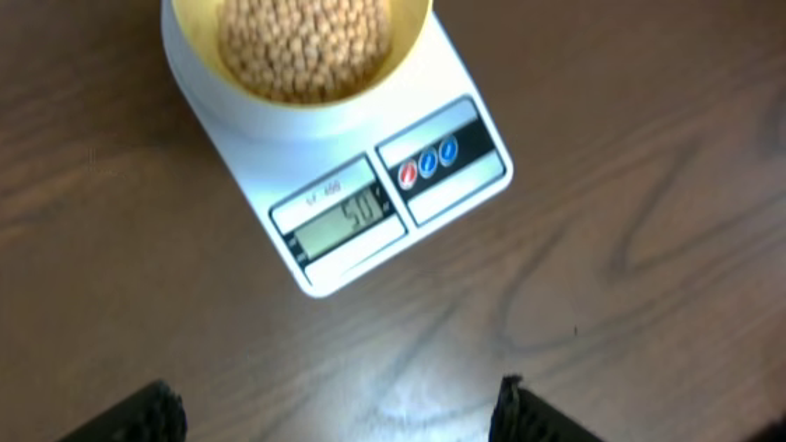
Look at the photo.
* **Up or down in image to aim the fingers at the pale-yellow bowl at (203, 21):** Up
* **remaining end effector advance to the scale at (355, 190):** 7 inches
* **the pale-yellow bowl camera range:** 9 inches
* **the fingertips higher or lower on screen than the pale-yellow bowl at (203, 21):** Lower
